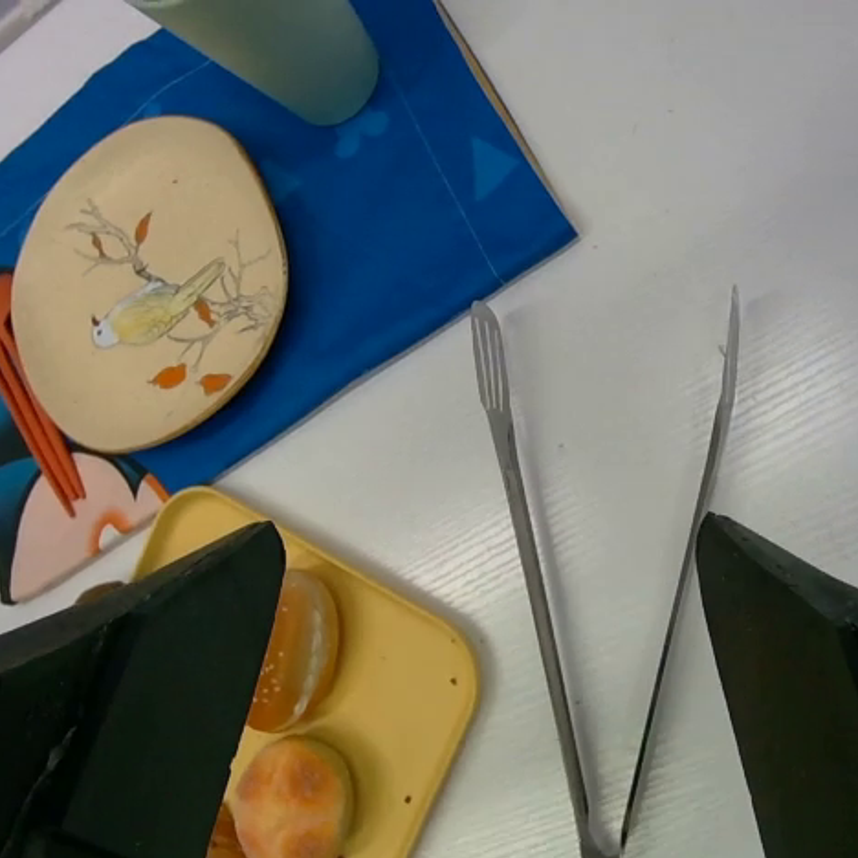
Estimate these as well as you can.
Query: sideways move needed to align with the beige plate at x=149, y=283? Roughly is fine.
Result: 0.22 meters to the left to line up with the beige plate at x=149, y=283.
Query: What lateral correction lines the TCP up with the golden-orange roll at x=292, y=802? Roughly is fine.
Result: Best guess: 0.10 meters to the left.
Query: How far must the end effector move forward until its tips are level with the beige plate at x=149, y=283? Roughly is fine.
Result: Estimated 0.28 meters.
Query: remaining TCP advance to the golden-orange roll at x=292, y=802? Roughly is fine.
Result: That'd be 0.01 meters.
